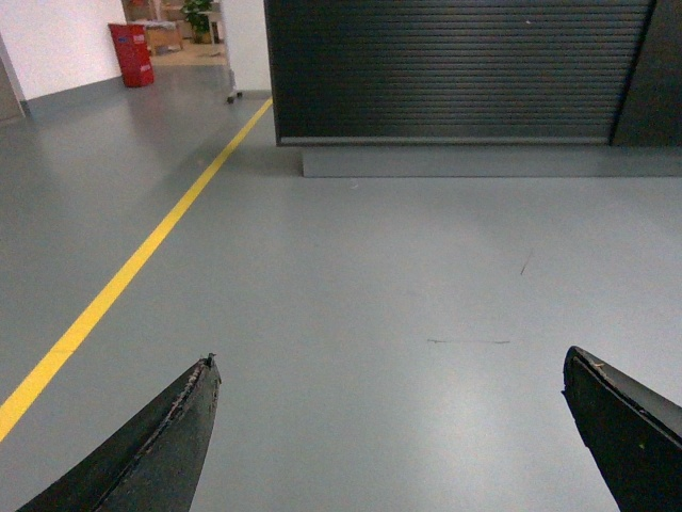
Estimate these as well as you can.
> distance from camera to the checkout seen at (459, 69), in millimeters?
1592
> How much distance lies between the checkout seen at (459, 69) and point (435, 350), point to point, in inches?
45.1
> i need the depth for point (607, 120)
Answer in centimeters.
167.7
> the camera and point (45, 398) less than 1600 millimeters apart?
Yes
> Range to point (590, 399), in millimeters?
88
